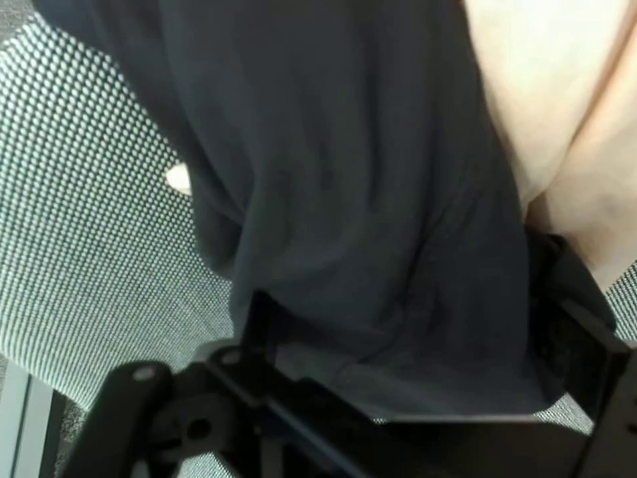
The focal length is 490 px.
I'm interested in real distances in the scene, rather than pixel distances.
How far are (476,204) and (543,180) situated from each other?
0.121 ft

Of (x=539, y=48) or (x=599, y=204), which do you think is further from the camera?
(x=599, y=204)

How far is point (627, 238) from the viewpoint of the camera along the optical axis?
0.535ft

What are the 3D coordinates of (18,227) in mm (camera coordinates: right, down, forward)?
(-99, -4, 160)

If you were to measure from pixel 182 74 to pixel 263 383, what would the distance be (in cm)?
7.1

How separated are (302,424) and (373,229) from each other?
5.1 cm

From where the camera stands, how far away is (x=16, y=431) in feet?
2.784

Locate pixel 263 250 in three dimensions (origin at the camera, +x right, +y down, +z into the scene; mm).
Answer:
(-14, 3, 126)

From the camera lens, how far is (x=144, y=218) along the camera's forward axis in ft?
0.561

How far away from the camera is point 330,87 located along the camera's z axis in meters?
0.107

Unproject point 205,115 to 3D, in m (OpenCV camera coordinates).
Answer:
(-0.026, -0.029, 0.114)

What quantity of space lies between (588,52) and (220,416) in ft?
0.400

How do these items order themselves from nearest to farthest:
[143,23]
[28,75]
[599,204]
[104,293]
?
1. [143,23]
2. [28,75]
3. [599,204]
4. [104,293]

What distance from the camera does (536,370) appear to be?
150mm

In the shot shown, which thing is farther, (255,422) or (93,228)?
(93,228)

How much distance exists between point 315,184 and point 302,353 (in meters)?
0.055

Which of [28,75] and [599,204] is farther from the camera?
[599,204]

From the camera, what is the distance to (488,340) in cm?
13.7

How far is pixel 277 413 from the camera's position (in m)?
0.089

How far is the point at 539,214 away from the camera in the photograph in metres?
0.163

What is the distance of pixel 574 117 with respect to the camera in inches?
5.06

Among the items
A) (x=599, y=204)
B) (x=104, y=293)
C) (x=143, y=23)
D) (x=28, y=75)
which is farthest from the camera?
(x=104, y=293)

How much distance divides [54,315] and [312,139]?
0.476 feet
